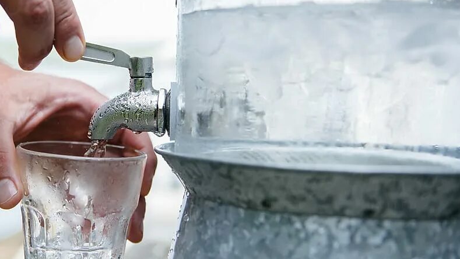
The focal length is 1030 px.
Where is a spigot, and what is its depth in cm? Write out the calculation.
Pixel: (130, 102)
Opposite edges: (111, 48), (141, 131)
Size in the image = sqrt((141 - 111)**2 + (131 - 48)**2) = 88 px
True size ~ 5.1 cm
Distance from the camera = focal length * true size / size in the image = 1030 * 5.1 / 88 = 59.7 cm
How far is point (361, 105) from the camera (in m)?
0.519
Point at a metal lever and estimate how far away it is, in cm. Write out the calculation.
Pixel: (119, 60)
Opposite edges: (84, 49), (151, 69)
Size in the image = sqrt((151 - 84)**2 + (69 - 49)**2) = 70 px
True size ~ 4.1 cm
Distance from the camera = focal length * true size / size in the image = 1030 * 4.1 / 70 = 60.3 cm
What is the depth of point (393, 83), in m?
0.514
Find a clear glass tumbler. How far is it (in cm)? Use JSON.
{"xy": [77, 214], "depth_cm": 62.3}
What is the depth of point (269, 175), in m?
0.489
